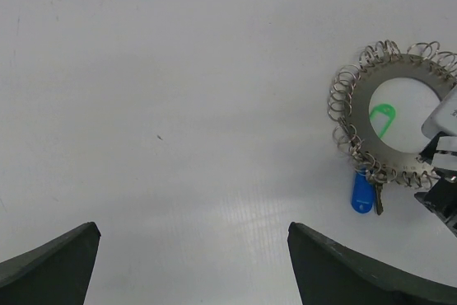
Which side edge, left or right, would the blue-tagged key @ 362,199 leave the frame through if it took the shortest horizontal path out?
right
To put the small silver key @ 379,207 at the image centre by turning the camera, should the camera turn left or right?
right
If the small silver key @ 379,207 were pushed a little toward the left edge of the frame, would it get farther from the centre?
no
